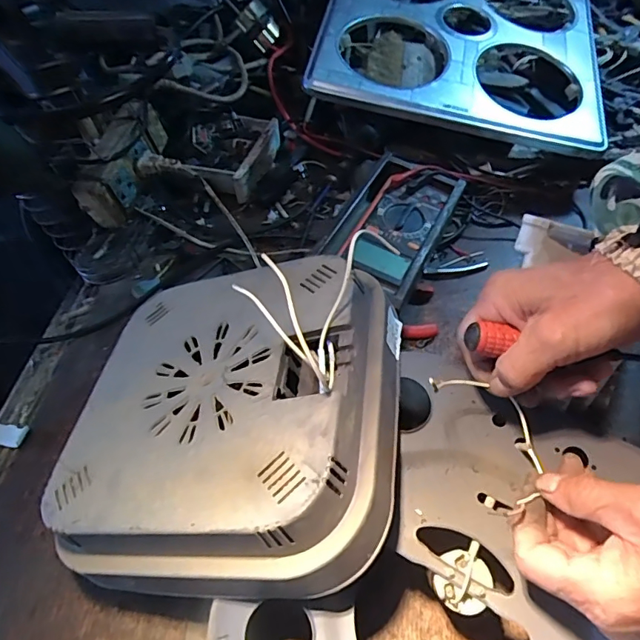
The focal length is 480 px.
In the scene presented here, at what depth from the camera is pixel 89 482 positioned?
1.100ft

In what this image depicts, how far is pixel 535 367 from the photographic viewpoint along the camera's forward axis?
0.916ft

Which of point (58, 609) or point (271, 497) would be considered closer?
point (271, 497)

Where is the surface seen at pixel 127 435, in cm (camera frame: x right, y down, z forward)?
(-14.2, 8.5, 35.5)

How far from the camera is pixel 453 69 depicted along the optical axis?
22.92 inches

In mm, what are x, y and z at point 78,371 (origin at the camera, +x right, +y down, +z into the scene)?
(-248, 53, 494)

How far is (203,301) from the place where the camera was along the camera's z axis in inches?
16.62

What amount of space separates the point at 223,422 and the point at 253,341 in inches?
2.68

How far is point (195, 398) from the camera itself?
35.3 cm

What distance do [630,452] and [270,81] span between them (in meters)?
0.616

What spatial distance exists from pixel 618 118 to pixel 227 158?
500mm

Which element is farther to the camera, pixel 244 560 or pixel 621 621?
pixel 244 560

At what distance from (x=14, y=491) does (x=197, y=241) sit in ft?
1.038

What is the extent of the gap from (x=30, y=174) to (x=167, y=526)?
1.134ft

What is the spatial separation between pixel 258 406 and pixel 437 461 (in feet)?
0.435

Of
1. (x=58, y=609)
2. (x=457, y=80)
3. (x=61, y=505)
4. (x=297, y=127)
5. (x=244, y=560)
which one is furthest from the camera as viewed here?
(x=297, y=127)

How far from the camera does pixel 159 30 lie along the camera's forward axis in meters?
0.392

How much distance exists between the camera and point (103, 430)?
0.366m

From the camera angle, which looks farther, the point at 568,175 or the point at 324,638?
the point at 568,175

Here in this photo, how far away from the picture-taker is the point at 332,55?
0.577 meters

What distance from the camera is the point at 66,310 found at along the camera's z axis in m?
0.558

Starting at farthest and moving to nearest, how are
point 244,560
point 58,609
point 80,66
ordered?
point 80,66 → point 58,609 → point 244,560

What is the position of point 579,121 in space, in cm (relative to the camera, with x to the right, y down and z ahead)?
(33.0, -25.2, 61.4)
